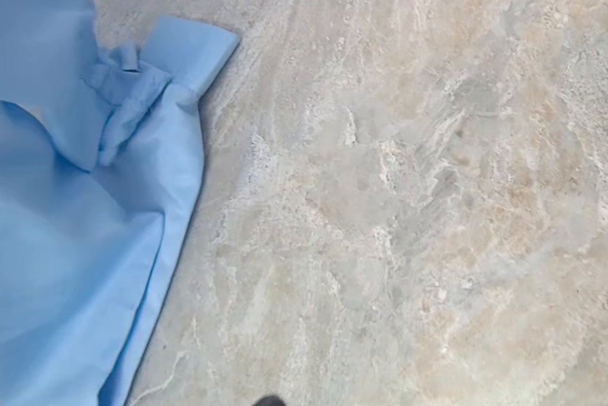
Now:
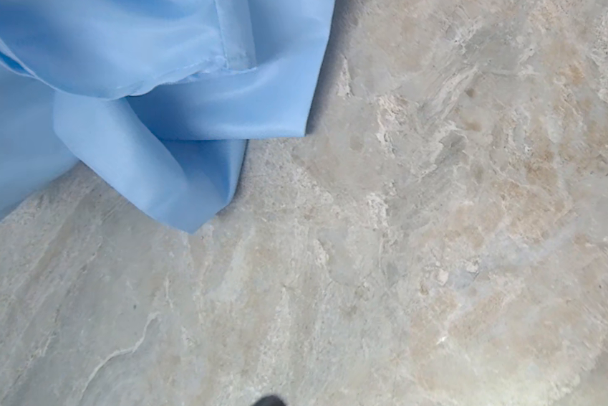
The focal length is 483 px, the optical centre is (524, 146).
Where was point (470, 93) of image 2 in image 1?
[460, 134]
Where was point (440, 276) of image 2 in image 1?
[439, 294]
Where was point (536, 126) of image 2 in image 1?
[516, 157]
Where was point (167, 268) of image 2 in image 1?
[195, 310]
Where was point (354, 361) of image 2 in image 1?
[365, 378]
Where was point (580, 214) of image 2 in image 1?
[557, 230]
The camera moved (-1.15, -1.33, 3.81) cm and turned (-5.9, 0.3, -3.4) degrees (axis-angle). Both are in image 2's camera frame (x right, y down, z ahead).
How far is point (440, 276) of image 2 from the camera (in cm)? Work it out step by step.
In image 1: (439, 294)
Lens distortion: small, but non-square pixels can throw off triangulation
Estimated depth: about 24.1 cm
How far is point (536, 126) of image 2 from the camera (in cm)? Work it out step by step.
In image 1: (516, 157)
Lens distortion: small
With the camera's turn undone = (516, 157) rotated by (5.9, -0.3, 3.4) degrees = (514, 107)
Shift in x = 514 - 536 = -22 px
Pixels from centre = 514 - 524 = -10 px
Depth = (focal length * move right - pixels from centre * move ahead) / shift = (483 * (-1.15) - (-10) * 3.81) / (-22) = (-555.45 - (-38.1)) / (-22) = -517.35 / (-22) = 23.5 cm
